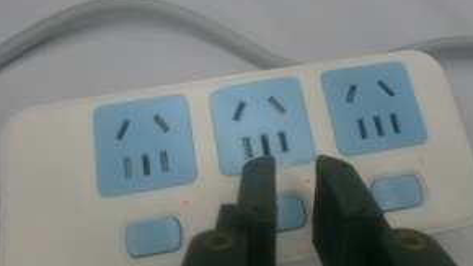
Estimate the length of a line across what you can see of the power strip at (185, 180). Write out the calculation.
Actual size: about 16.4 cm
Edges: (0, 213), (464, 132)
Apparent size = sqrt((464 - 0)^2 + (213 - 132)^2) = 471 px
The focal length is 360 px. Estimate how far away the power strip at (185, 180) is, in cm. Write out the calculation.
Distance = focal length * actual size / apparent size = 360 * 16.4 / 471 = 12.5 cm
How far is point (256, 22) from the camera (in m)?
0.170
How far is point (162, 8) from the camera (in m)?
0.165
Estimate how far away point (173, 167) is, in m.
0.121
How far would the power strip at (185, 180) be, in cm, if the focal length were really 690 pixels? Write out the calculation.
Distance = focal length * actual size / apparent size = 690 * 16.4 / 471 = 24.0 cm
